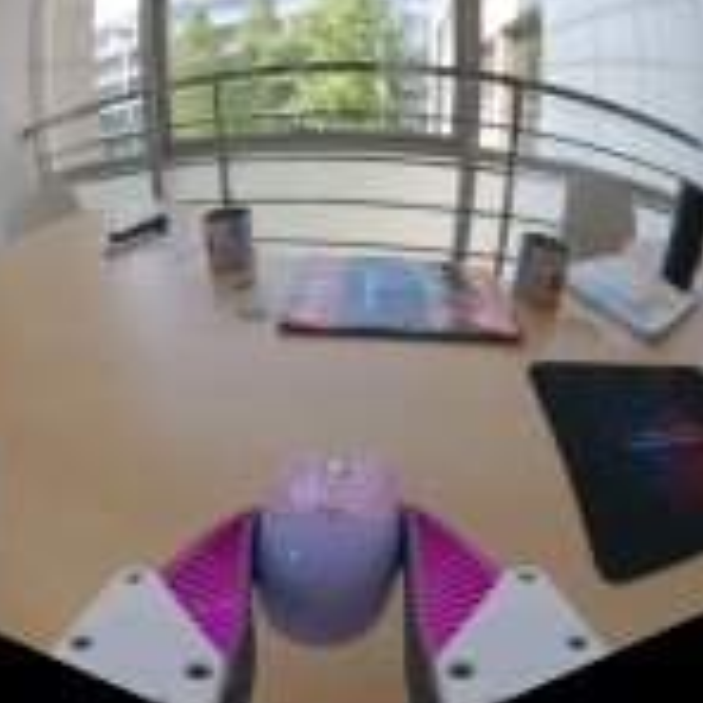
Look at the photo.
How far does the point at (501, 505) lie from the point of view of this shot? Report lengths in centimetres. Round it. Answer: around 28 cm
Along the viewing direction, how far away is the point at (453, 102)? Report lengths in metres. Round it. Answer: around 1.54 m
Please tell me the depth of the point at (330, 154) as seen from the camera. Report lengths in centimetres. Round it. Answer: around 175 cm
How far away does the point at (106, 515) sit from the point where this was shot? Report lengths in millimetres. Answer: around 253 mm
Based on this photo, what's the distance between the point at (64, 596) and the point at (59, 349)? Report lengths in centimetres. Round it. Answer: around 34 cm
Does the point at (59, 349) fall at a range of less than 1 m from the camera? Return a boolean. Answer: true
